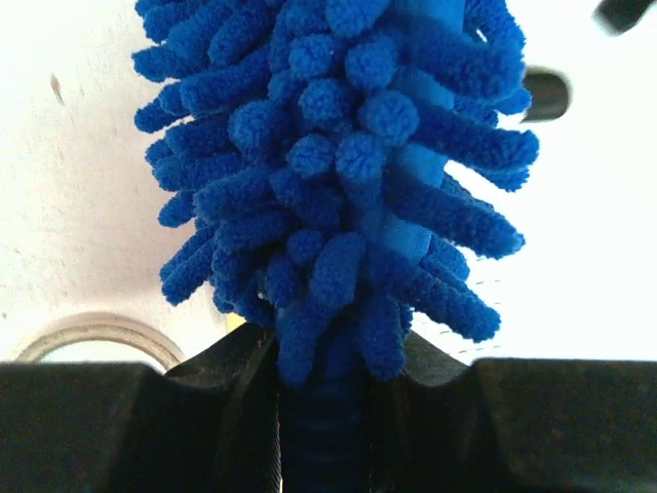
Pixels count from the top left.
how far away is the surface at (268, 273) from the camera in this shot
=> Roughly 3.5 in.
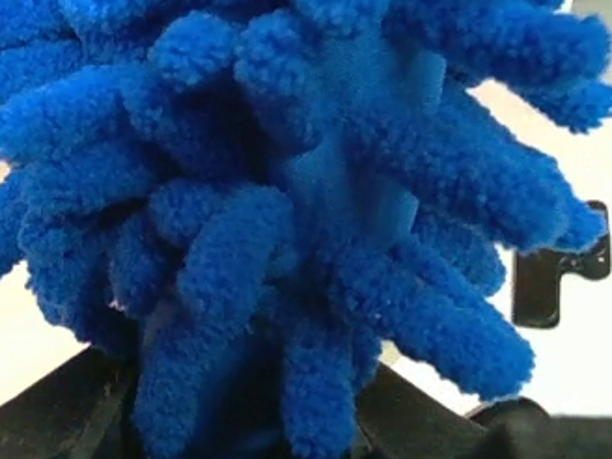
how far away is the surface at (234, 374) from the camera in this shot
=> Roughly 3.4 in.
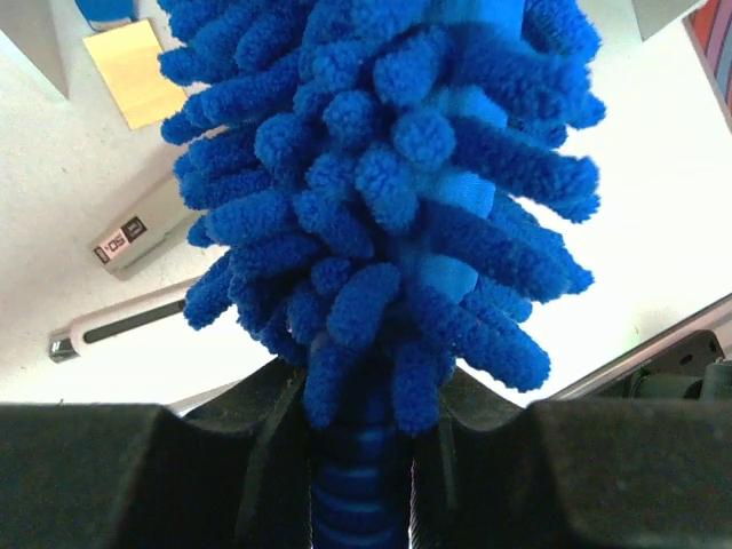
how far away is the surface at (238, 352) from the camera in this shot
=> Roughly 14.1 in.
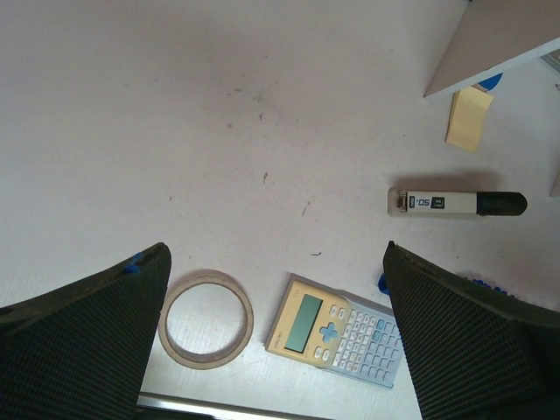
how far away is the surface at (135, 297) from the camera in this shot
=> Roughly 4.4 in.
